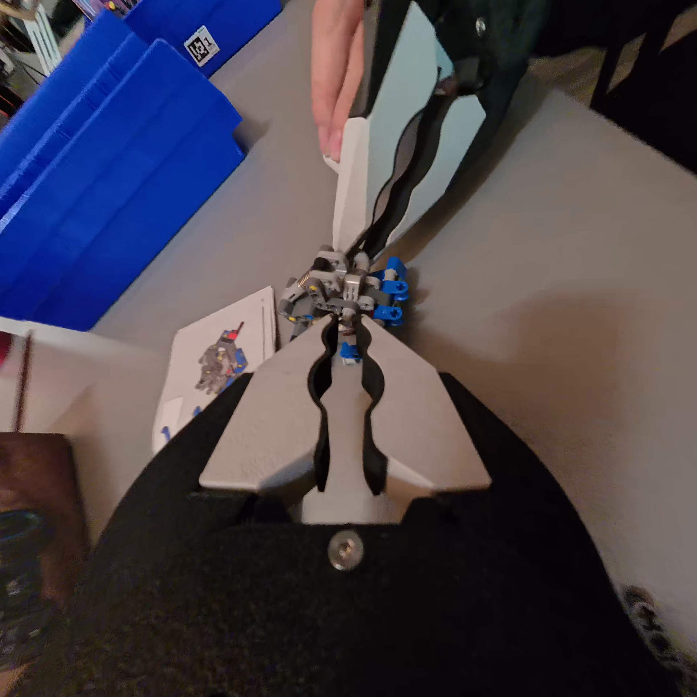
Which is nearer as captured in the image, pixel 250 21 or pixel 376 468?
pixel 376 468

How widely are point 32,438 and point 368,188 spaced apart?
0.348m

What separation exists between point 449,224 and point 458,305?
59mm

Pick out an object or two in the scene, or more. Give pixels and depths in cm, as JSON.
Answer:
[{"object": "grey-and-blue lego assembly", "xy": [347, 294], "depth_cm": 14.5}, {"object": "grey table", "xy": [547, 339], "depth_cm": 15.0}, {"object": "open instruction booklet", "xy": [222, 362], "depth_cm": 22.5}]

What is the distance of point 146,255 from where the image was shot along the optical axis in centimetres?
31.2

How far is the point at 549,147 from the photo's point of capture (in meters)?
0.180

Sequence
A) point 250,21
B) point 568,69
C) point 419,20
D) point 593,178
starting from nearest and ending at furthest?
point 419,20, point 593,178, point 250,21, point 568,69

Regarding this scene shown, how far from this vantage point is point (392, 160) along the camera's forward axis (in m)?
0.137

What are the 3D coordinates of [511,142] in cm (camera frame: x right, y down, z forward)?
(10.6, -13.4, 19.1)

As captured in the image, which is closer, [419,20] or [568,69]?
[419,20]

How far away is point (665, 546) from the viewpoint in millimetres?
113

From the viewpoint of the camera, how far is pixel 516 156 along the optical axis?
18.7 centimetres

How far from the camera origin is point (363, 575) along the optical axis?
4.7cm

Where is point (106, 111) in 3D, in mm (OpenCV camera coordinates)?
(-181, -177, 219)

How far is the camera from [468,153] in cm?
15.7

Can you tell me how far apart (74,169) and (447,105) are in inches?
10.99

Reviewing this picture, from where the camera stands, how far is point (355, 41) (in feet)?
0.423

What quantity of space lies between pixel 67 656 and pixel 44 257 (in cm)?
33.7
